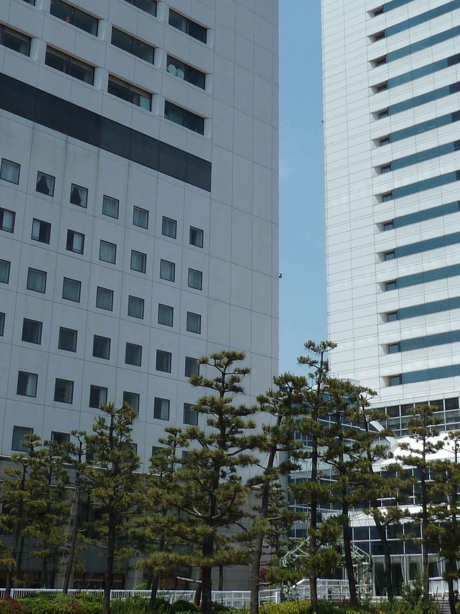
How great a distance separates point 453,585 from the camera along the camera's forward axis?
4473cm

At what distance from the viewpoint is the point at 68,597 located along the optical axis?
3678 centimetres

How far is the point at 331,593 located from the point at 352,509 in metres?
24.1

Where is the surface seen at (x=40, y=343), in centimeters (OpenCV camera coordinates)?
(-1009, 181, 5091)

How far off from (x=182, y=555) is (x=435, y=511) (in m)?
16.9

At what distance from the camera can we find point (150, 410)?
184 feet

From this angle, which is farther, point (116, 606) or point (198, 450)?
point (116, 606)

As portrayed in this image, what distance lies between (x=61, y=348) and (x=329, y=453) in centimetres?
2256

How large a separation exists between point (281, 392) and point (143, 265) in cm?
2526

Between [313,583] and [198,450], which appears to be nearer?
[198,450]

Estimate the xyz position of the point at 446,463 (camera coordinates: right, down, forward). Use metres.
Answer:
(9.54, 6.78, 42.00)

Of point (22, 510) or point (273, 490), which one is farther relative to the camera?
point (22, 510)

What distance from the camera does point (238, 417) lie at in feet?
101

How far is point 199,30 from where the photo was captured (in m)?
63.6

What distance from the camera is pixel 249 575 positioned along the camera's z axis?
58822mm

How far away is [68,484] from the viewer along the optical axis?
48181mm

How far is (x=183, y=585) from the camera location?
165ft

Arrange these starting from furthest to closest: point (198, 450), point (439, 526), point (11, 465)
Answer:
point (11, 465) > point (439, 526) > point (198, 450)

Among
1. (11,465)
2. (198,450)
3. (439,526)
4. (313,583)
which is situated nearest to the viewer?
(198,450)

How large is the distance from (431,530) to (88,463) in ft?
51.5

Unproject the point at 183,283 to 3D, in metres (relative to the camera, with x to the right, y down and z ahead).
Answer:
(-2.92, -1.56, 58.95)

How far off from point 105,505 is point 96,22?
31.6 m

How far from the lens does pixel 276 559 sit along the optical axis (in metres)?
35.7
